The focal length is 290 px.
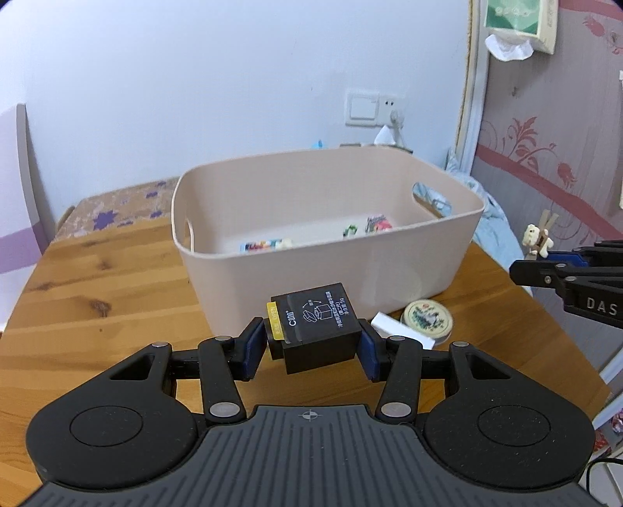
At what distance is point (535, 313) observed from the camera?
29.1cm

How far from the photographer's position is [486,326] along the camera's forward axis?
0.281m

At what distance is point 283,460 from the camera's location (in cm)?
4.6

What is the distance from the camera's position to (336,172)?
0.387m

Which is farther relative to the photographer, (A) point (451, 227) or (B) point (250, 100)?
(B) point (250, 100)

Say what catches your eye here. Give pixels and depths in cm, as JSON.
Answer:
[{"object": "small black box", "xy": [315, 328], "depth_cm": 13.1}, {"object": "beige bin", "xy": [323, 250], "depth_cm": 18.7}]

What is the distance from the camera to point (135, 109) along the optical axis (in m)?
0.487

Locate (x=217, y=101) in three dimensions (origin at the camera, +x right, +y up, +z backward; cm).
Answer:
(-20.4, 33.6, -54.6)

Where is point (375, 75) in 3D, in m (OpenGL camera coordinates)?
(0.161, 0.450, -0.608)

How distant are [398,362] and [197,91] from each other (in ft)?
2.096

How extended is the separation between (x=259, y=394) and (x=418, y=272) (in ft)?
0.575

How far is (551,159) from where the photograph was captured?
0.505 metres

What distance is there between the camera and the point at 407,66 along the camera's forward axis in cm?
61.0

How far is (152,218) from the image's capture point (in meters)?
0.454

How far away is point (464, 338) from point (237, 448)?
0.938 feet

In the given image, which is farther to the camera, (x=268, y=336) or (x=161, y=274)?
(x=161, y=274)

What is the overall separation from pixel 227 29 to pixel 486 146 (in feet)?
2.485

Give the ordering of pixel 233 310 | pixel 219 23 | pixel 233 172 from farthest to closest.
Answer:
pixel 219 23
pixel 233 172
pixel 233 310
